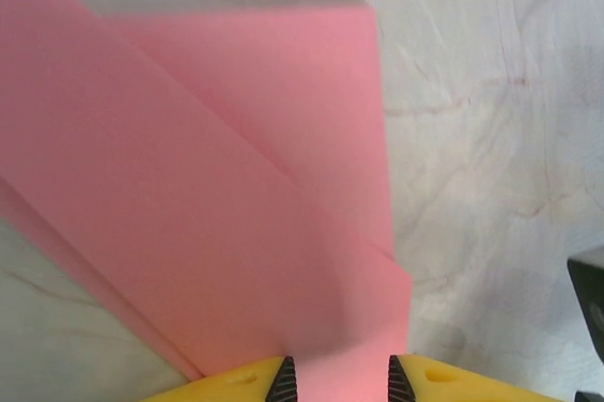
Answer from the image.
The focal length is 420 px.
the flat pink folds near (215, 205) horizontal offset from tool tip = Left 22 mm
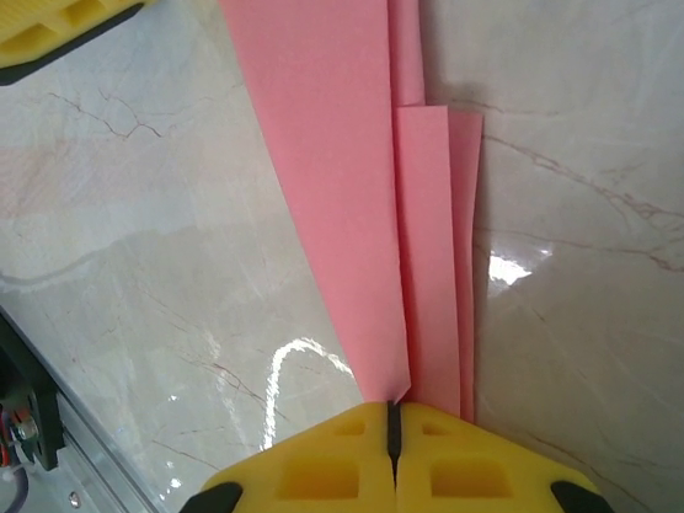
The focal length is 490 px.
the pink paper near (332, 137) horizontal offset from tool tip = Left 12 mm
